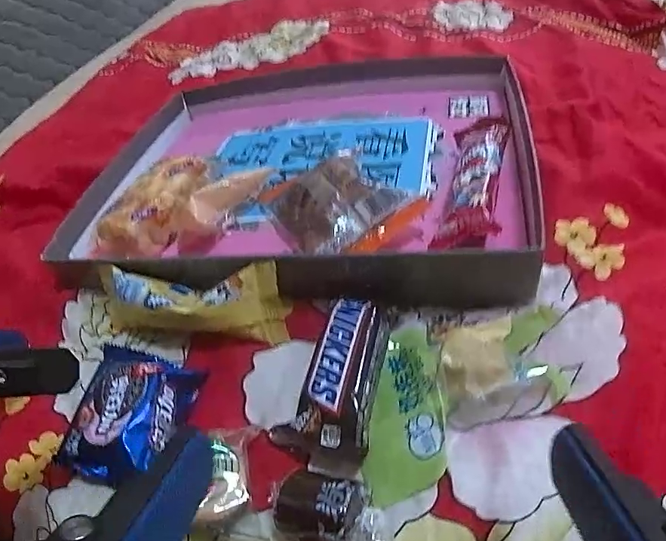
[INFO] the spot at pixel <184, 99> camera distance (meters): 0.41
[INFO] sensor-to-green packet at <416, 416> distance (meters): 0.17
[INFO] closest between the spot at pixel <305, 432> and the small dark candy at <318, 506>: small dark candy at <318, 506>
